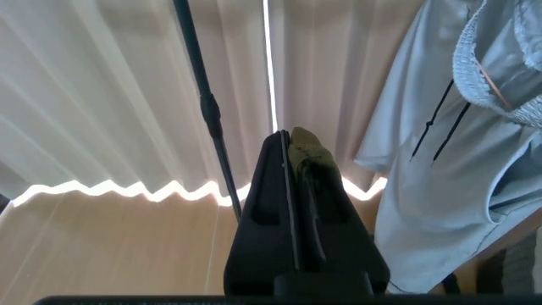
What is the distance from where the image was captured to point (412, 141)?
0.578 m

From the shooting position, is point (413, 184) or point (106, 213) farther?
point (106, 213)

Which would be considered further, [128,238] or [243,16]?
[128,238]

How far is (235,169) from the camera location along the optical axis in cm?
106.2

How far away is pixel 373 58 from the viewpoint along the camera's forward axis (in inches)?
25.46

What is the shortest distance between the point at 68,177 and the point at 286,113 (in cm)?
103.8

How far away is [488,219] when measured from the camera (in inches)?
13.70

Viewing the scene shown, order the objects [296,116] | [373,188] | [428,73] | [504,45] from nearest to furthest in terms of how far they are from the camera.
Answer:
[504,45]
[428,73]
[296,116]
[373,188]

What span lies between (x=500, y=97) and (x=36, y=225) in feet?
5.579

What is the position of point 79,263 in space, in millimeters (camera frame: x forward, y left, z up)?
(1149, 794, -473)

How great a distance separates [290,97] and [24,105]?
0.809 metres

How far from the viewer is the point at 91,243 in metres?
1.193

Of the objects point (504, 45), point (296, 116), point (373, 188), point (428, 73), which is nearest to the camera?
point (504, 45)

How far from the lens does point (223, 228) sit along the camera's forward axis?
3.856 feet

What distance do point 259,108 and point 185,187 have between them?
60.7 centimetres

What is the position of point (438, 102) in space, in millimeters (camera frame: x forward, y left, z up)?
(452, -278, 79)

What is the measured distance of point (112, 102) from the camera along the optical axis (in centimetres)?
80.9

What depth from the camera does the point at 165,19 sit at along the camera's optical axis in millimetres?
599

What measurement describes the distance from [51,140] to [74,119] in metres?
0.193

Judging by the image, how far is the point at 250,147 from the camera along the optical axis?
0.942 metres

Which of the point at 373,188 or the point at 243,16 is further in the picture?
the point at 373,188

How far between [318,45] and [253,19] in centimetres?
15.7

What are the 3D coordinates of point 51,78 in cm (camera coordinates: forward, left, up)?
(74.8, 59.1, 19.8)
